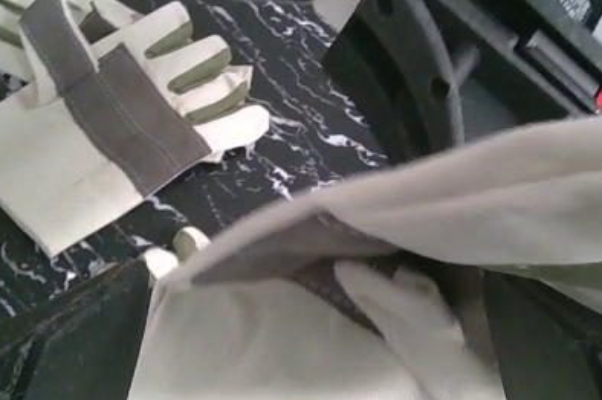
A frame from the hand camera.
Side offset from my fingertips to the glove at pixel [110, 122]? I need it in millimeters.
Left by 175 millimeters.
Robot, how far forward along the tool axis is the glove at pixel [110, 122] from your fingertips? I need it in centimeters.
28.9 centimeters.
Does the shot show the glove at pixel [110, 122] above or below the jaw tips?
Above.
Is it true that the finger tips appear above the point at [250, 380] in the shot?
Yes.
